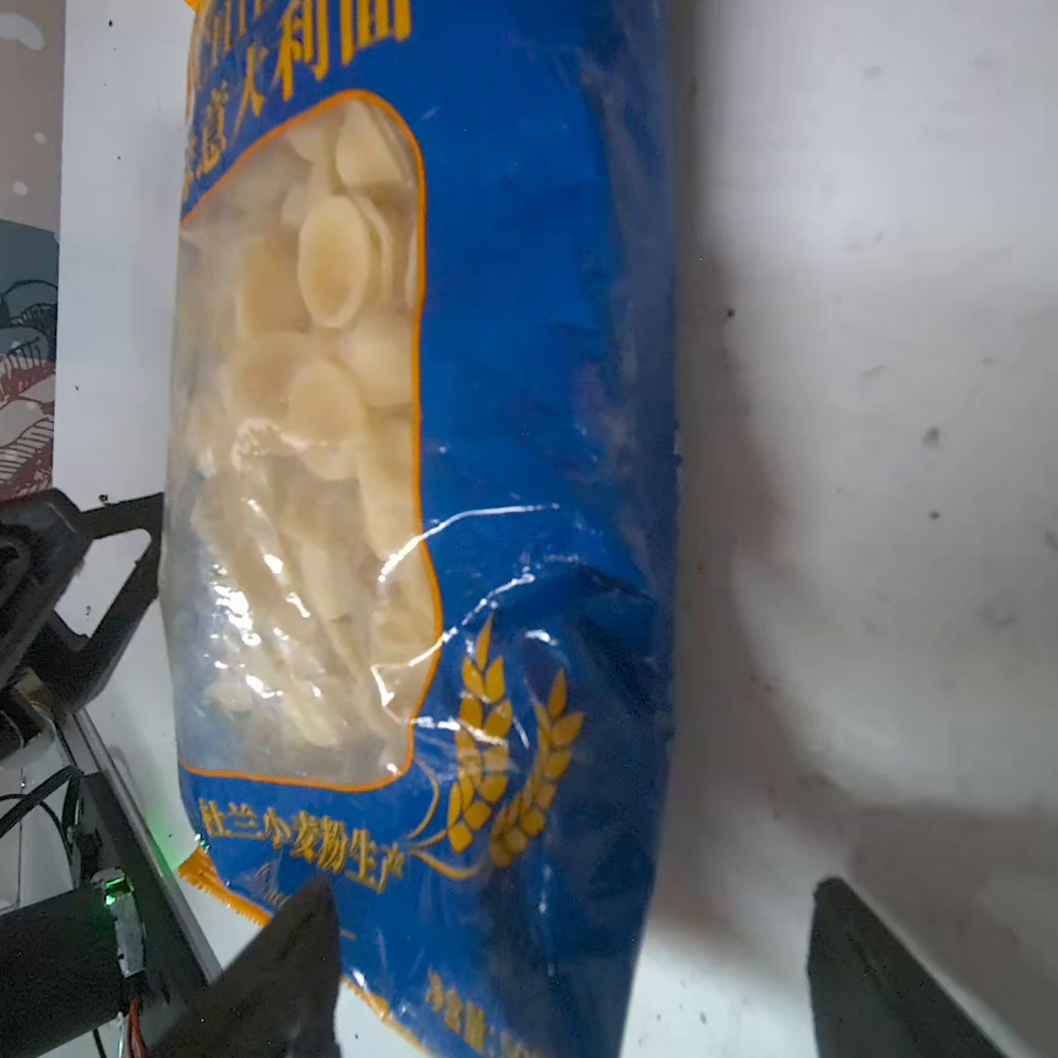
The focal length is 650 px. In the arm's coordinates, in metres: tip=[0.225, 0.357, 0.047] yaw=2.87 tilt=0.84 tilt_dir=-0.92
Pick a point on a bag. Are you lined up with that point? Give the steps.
Bag: at (534, 369)
Going straight down, the gripper lands at: (578, 912)
Offset right in the image ≈ -0.006 m
Offset up in the image ≈ 0.074 m
Image right, in the arm's axes = (cos(yaw), sin(yaw)) = (cos(2.87), sin(2.87)) = (-0.963, 0.268)
Image up, in the arm's axes = (-sin(yaw), cos(yaw)) = (-0.268, -0.963)
Move = offset right × image right + offset up × image up = -0.006 × (-0.963, 0.268) + 0.074 × (-0.268, -0.963) = (-0.014, -0.073) m
New position = tip + move = (0.225, 0.357) + (-0.014, -0.073) = (0.211, 0.284) m
Distance to move = √((-0.014)² + (-0.073)²) = 0.074 m
Lined up (within 0.02 m)? 0.074 ≥ 0.02, so no
